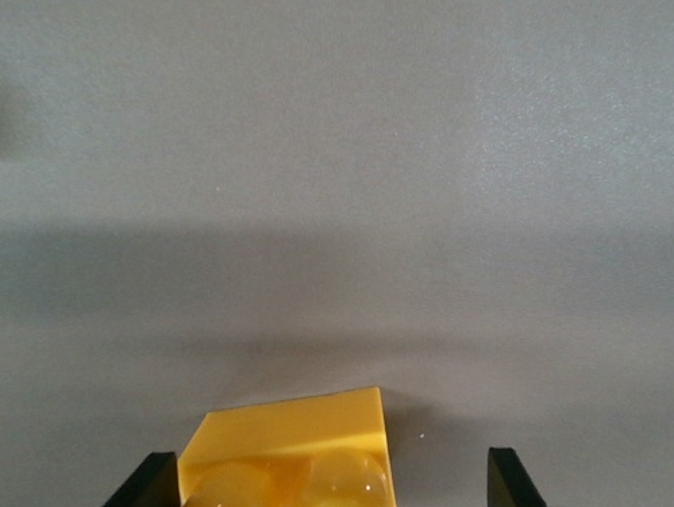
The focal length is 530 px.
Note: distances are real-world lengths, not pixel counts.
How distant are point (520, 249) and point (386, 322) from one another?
5.2 cm

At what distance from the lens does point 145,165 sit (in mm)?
174

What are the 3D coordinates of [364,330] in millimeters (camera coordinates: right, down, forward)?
(9, 27, 181)

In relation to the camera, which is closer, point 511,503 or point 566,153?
point 511,503

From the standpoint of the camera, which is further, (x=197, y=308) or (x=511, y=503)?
(x=197, y=308)

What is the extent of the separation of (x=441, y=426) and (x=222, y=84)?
13.8 centimetres

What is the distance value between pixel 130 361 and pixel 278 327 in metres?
0.052

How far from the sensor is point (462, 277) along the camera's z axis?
178 mm

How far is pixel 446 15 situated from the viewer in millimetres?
166

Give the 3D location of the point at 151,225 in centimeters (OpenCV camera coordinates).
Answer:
(-6.1, -0.9, 17.6)

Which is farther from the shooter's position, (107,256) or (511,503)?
(107,256)

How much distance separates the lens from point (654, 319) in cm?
17.9

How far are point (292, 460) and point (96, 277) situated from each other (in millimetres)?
89

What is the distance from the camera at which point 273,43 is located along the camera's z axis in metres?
0.168

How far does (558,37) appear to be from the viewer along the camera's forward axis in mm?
167

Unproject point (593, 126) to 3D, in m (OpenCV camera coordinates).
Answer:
(0.086, -0.043, 0.171)

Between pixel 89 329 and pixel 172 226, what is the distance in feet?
0.150

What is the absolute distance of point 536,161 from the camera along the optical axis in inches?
6.79

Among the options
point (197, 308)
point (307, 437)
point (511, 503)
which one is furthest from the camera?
point (197, 308)

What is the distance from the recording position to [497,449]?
142 mm

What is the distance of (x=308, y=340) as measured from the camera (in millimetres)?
181

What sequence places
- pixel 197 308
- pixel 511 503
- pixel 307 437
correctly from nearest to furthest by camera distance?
1. pixel 511 503
2. pixel 307 437
3. pixel 197 308
